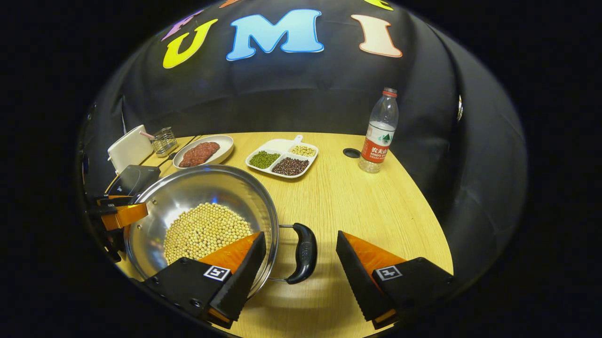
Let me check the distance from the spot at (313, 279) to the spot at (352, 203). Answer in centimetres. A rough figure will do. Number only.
17
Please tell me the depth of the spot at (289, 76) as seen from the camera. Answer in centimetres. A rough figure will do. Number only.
43
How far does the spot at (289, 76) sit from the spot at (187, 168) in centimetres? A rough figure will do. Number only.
46
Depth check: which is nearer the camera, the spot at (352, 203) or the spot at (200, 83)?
spot at (352, 203)
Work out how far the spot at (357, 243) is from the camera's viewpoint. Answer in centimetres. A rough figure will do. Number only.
11
